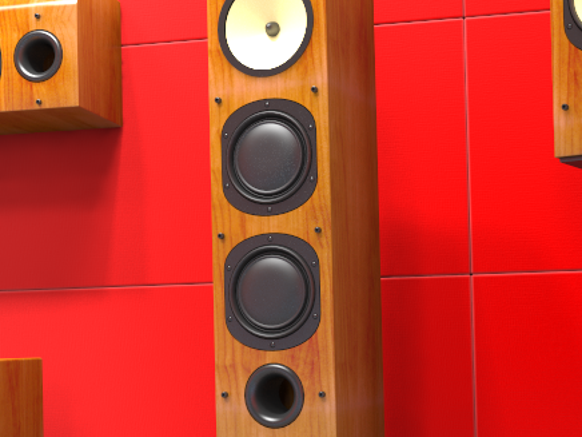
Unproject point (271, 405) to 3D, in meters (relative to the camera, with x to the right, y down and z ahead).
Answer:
(-0.03, 0.30, 1.86)

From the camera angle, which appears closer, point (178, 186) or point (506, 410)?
point (506, 410)

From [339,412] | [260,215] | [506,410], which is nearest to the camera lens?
[339,412]

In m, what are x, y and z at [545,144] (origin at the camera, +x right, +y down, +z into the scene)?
(0.49, -0.14, 2.28)

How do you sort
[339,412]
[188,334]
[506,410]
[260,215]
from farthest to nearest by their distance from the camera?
[188,334]
[506,410]
[260,215]
[339,412]

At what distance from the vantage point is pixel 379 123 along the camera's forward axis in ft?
7.73

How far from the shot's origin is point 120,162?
2.47m

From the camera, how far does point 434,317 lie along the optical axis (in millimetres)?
2295

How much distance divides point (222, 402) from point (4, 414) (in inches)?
16.9

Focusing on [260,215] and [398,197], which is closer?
[260,215]

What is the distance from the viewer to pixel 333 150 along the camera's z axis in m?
1.83

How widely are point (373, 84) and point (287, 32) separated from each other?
0.70ft

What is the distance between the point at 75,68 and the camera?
2263 millimetres

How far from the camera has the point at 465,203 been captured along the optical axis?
230 cm

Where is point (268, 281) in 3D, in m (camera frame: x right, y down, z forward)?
(-0.03, 0.10, 1.83)

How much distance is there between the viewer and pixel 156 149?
8.06 feet

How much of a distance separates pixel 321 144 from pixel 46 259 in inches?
35.3

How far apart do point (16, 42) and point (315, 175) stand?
0.79 m

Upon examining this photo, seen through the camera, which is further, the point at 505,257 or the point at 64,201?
the point at 64,201

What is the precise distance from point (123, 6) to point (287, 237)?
889 millimetres

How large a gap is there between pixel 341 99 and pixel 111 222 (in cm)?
77

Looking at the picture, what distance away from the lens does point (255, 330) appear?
6.02ft

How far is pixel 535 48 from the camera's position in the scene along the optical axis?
2301 millimetres
